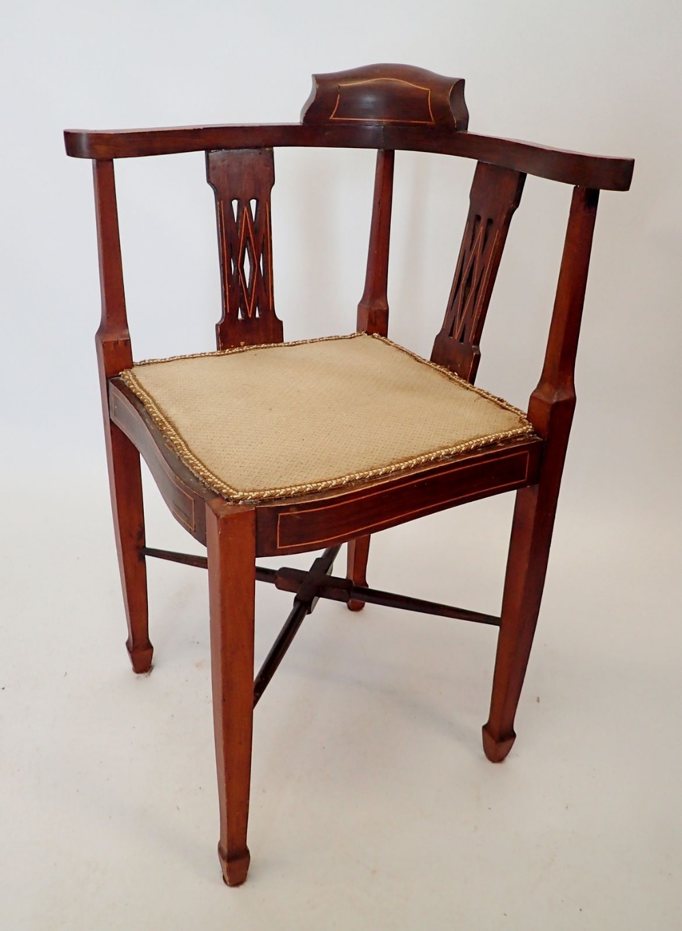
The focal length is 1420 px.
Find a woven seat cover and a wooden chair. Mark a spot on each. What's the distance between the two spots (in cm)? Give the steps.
Woven seat cover: pixel (314, 415), depth ≈ 149.5 cm
Wooden chair: pixel (288, 438), depth ≈ 144.4 cm
Gap in the image plane ≈ 3.7 cm
Depth gap = 149.5 − 144.4 = 5.1 cm
Total distance = √(gap in the image plane² + depth gap²) = √(3.7² + 5.1²) = 6.3 cm
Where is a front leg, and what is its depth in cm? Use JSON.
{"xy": [231, 672], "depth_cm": 141.3}
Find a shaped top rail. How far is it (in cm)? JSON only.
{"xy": [367, 125], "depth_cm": 168.3}
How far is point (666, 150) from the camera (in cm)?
196.8
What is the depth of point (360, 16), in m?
1.94
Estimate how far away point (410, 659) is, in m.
1.88
